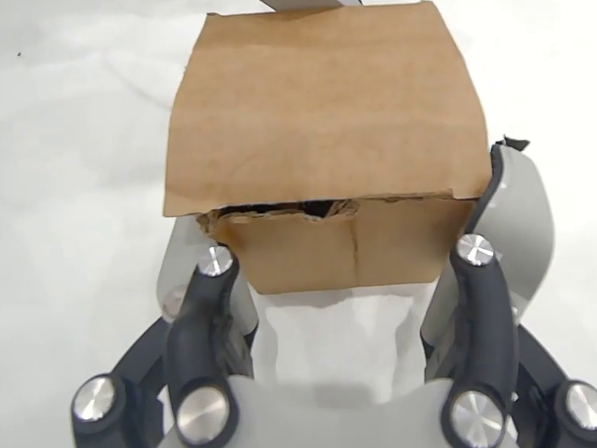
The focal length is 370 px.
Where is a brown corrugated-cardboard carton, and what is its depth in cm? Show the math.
Position in the image: (327, 141)
Opposite edges: (167, 158), (487, 140)
Size in pixels = √((487 - 167)² + (158 - 140)²) = 321 px
Actual size ≈ 8.1 cm
Depth = focal length · actual size / size in pixels = 370 · 8.1 / 321 = 9.3 cm
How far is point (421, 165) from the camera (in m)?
0.090
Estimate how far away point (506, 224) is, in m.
0.085
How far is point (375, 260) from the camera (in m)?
0.122
